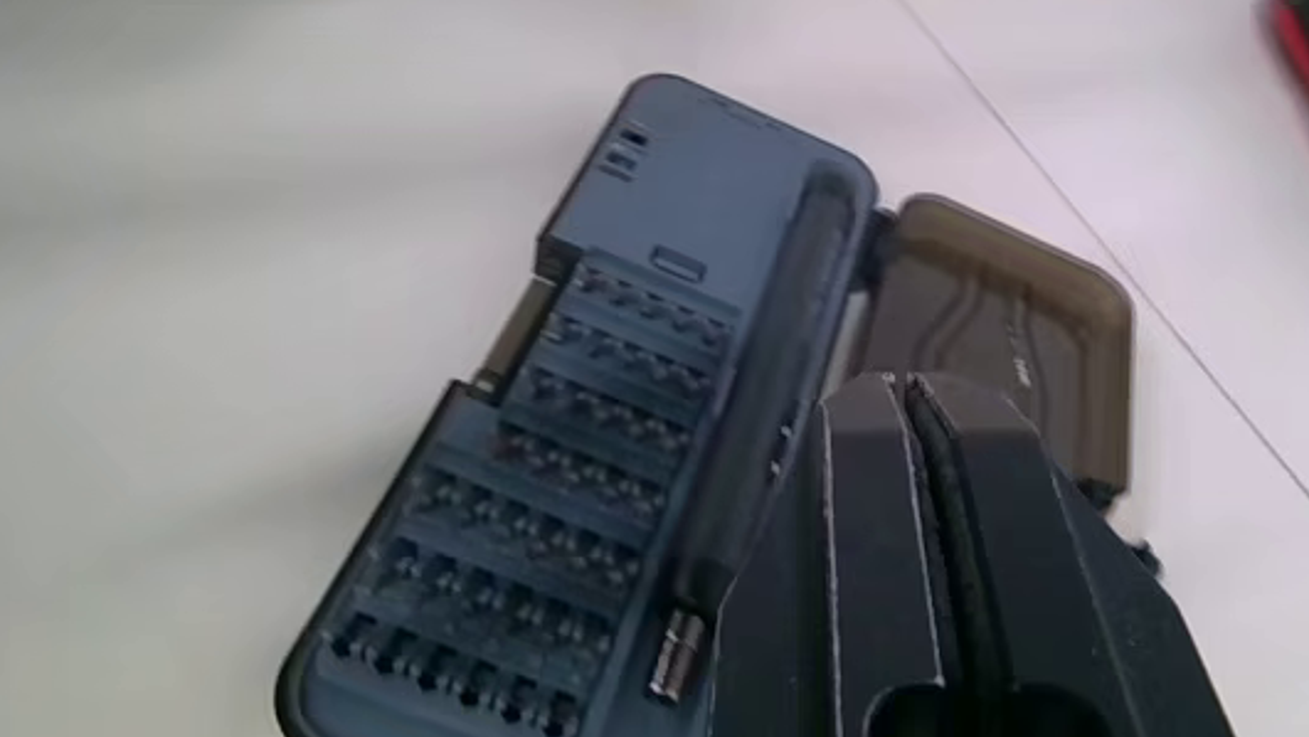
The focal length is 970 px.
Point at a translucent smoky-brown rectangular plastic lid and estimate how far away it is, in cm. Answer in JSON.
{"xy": [987, 304], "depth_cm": 29.6}
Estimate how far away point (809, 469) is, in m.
0.07
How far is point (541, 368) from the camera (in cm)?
22.5
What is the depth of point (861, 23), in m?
0.39
